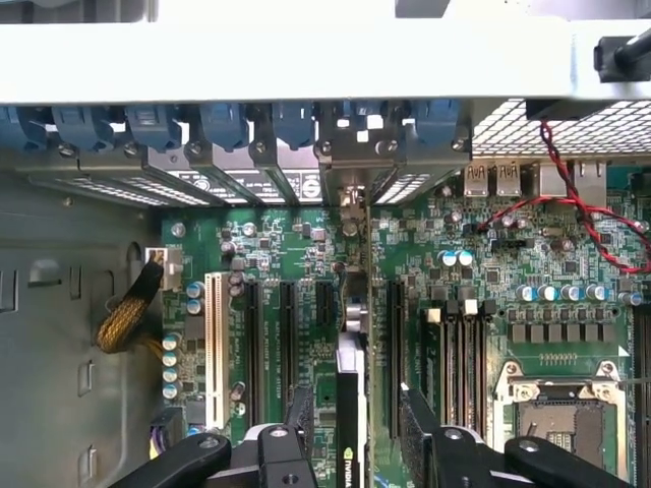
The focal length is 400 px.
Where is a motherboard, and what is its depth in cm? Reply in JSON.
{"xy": [510, 320], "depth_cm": 23.2}
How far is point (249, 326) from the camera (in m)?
0.230
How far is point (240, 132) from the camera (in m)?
0.114
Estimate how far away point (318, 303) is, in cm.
23.0
